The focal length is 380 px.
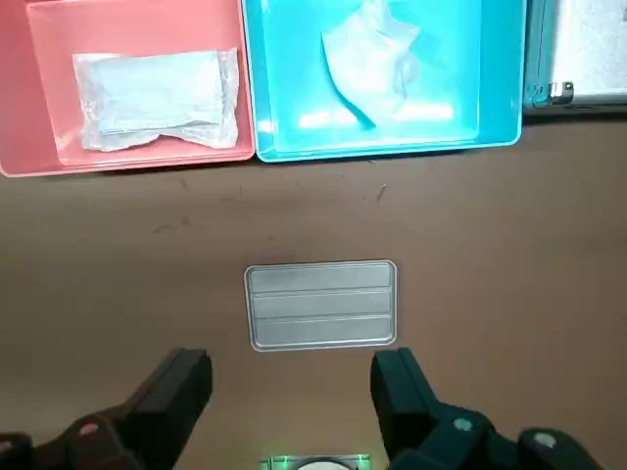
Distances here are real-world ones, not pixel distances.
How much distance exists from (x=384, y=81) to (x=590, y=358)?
564 mm

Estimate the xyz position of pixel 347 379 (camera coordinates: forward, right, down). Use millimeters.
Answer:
(638, 52, 237)

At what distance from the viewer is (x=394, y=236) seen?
0.584m

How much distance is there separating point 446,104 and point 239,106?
296 mm

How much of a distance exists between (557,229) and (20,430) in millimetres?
964

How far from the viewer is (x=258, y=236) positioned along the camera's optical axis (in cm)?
58.5

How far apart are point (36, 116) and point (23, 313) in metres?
0.322

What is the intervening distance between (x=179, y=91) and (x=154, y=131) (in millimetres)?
66

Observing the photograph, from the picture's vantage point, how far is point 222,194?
57.2cm

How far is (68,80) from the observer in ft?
1.762

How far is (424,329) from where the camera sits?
24.31 inches

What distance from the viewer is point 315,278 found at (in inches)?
23.52

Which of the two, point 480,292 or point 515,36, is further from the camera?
point 480,292

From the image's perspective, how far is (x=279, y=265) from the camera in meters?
0.594

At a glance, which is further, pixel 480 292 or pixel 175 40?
pixel 480 292

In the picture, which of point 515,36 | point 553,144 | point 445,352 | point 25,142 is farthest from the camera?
point 445,352

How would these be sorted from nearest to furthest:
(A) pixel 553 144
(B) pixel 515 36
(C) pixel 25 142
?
(B) pixel 515 36
(C) pixel 25 142
(A) pixel 553 144

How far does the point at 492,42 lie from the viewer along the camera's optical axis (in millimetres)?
496

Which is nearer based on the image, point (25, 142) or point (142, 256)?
point (25, 142)

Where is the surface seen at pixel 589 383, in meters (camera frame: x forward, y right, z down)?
(0.638, 0.463, 0.245)

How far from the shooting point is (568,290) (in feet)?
1.973

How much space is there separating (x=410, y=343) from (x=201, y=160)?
1.418ft

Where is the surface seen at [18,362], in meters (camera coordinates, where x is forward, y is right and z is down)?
(0.636, -0.505, 0.210)
